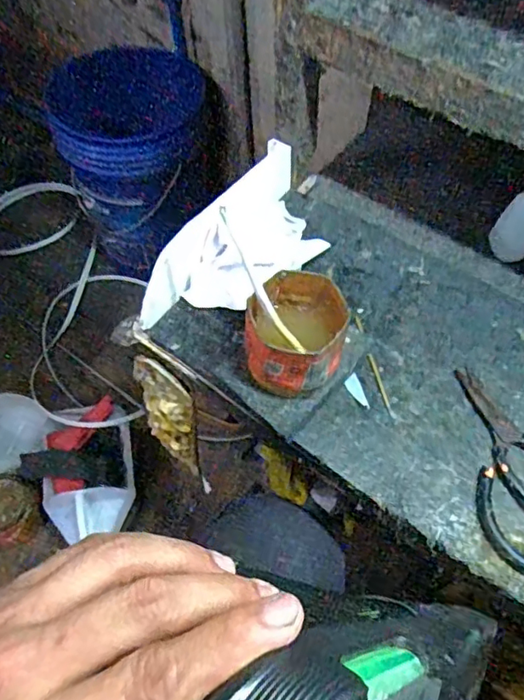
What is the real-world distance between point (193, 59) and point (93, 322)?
580 mm

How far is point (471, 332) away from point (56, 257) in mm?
956

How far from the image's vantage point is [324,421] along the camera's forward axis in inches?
18.71

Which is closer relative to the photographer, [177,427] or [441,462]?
[441,462]

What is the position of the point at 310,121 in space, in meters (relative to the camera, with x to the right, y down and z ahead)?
(0.049, -0.233, 0.570)

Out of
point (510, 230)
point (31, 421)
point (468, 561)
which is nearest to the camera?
point (468, 561)

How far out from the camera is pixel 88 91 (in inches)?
41.22

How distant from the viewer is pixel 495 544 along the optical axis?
0.423 metres

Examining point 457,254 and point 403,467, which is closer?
point 403,467

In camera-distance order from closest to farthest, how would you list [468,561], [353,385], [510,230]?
[468,561] < [353,385] < [510,230]

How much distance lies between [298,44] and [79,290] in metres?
0.862

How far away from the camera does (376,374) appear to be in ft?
1.652

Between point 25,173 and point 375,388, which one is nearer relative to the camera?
point 375,388

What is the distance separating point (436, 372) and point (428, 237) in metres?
0.166

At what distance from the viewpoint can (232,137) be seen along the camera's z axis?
1174 millimetres

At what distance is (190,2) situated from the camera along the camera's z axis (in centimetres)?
100.3

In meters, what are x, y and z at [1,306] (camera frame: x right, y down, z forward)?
(-0.545, -0.092, 1.169)

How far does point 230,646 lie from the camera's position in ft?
0.539

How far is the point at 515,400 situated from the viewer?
487mm

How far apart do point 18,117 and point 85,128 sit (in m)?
0.121

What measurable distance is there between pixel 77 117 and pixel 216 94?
0.916 feet

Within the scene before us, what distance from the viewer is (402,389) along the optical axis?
1.637 feet

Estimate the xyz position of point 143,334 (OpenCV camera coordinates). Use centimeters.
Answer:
(-11.7, -1.5, 54.9)
